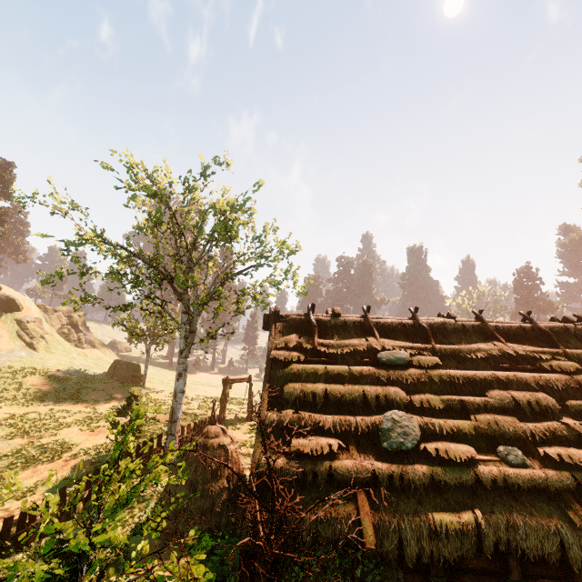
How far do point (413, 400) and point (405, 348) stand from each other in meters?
1.88

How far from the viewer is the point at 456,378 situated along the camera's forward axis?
7.95m

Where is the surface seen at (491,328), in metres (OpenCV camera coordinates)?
(6.73, 1.27, 9.77)

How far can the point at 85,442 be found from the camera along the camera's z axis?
1786 centimetres

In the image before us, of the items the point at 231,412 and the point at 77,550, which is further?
the point at 231,412

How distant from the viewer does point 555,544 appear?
16.8 ft

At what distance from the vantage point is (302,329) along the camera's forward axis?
9781 mm

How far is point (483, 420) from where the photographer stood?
6.92 m

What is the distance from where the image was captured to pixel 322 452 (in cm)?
623

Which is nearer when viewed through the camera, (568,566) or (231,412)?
(568,566)

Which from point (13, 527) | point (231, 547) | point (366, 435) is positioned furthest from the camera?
point (13, 527)

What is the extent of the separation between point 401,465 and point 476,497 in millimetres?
1428

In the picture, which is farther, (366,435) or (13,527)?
(13,527)

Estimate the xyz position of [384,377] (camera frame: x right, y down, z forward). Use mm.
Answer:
(2537, 2364, 7922)

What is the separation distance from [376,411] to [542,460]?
349 cm

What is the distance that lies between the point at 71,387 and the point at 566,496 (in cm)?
3588

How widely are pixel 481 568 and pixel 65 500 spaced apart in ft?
43.3

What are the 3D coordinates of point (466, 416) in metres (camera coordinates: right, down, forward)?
(4.30, 3.10, 7.16)

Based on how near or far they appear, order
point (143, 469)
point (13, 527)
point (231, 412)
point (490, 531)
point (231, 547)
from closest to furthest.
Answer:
1. point (490, 531)
2. point (231, 547)
3. point (13, 527)
4. point (143, 469)
5. point (231, 412)

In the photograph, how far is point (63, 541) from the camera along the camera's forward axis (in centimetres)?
464

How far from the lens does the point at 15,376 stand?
2711 centimetres

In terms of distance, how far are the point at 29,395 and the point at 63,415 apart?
19.7ft

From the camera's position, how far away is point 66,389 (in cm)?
2800
